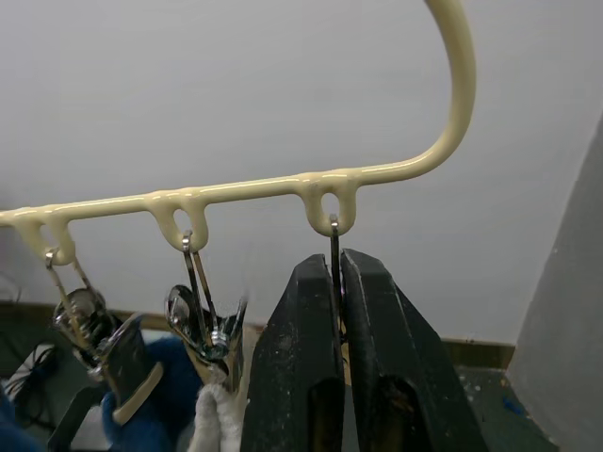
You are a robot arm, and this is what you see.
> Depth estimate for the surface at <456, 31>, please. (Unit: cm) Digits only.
8.2
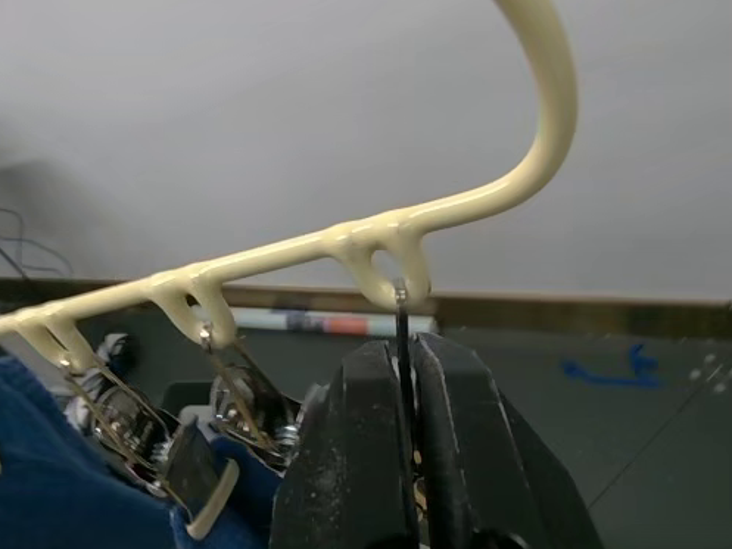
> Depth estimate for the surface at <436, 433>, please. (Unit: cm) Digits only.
7.3
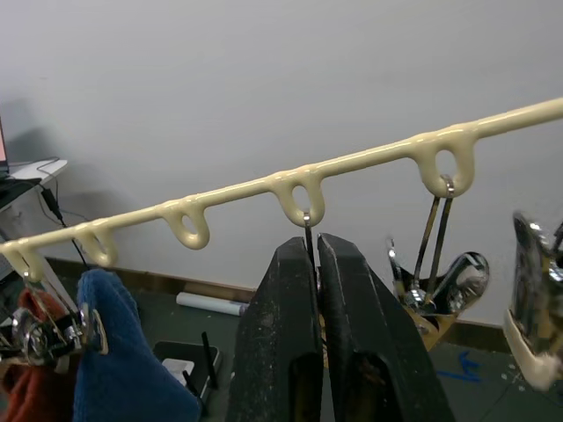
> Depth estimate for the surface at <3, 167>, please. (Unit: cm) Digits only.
97.1
